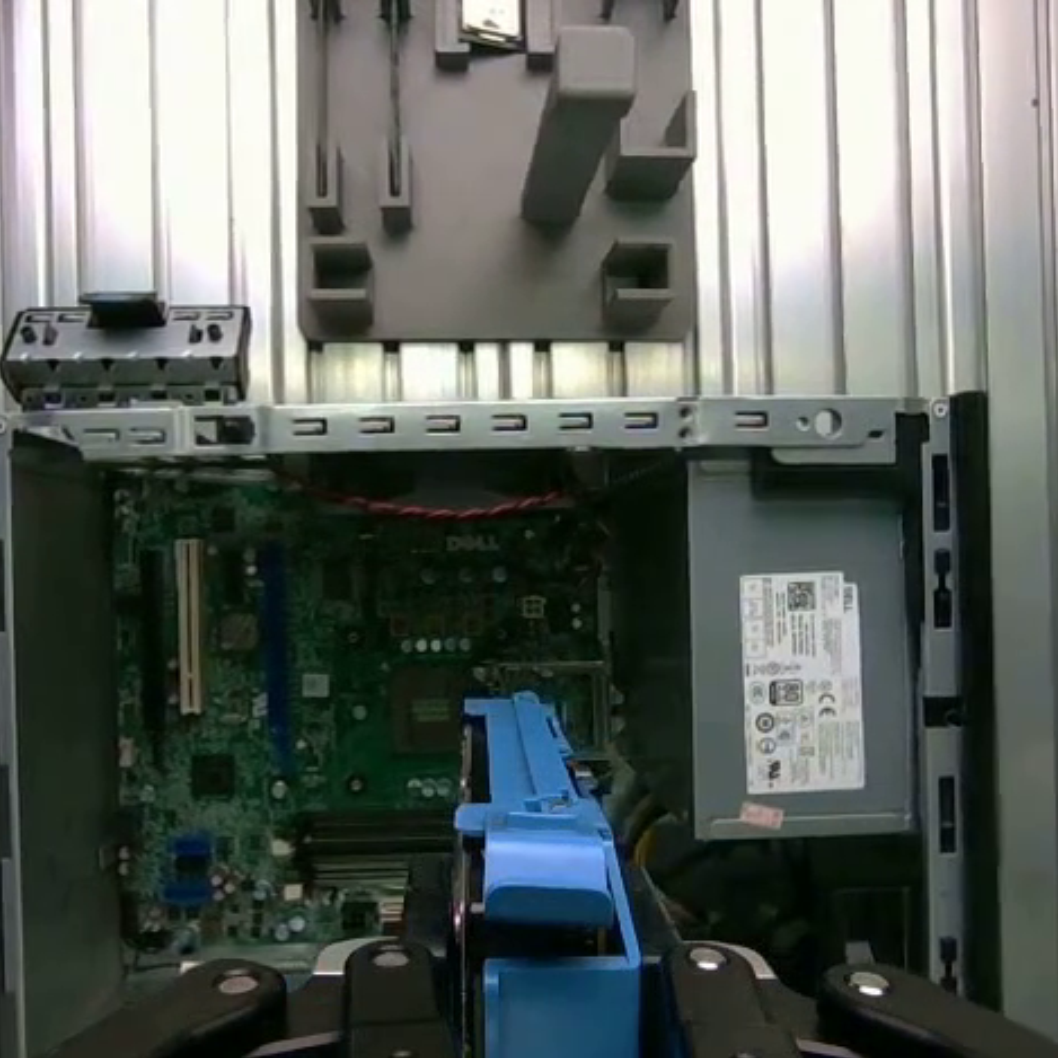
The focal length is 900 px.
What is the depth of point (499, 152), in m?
0.465
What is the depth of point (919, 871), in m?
0.321
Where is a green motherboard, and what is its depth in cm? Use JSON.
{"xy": [303, 641], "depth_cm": 44.9}
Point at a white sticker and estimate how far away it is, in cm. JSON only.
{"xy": [799, 619], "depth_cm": 31.5}
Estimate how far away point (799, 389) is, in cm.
47.8
